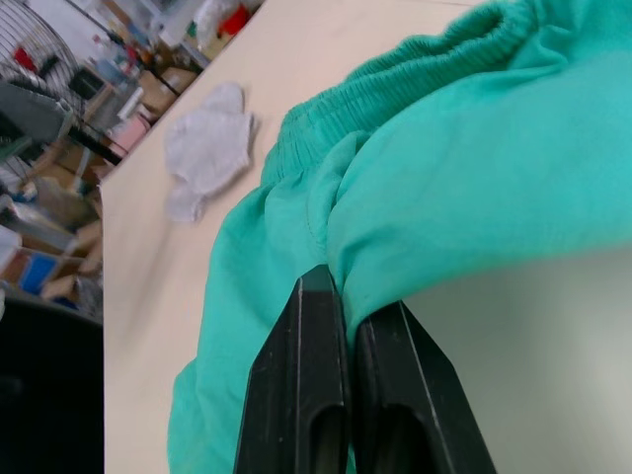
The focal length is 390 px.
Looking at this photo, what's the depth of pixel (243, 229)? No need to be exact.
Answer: 16cm.
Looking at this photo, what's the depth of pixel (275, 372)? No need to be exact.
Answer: 6cm.
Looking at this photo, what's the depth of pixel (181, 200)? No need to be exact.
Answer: 38cm.
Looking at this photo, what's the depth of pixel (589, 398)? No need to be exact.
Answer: 12cm.
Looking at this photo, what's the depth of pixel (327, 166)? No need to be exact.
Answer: 14cm.
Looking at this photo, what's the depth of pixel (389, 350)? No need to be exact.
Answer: 6cm.
